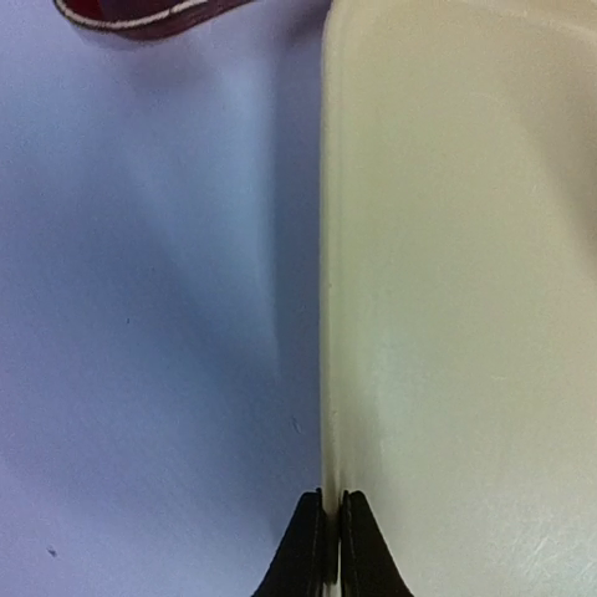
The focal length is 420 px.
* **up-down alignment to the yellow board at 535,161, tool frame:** Up: 7 cm
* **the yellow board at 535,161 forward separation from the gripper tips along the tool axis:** 6 cm
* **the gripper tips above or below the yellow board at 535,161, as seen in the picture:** Below
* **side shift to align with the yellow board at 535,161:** Right: 6 cm
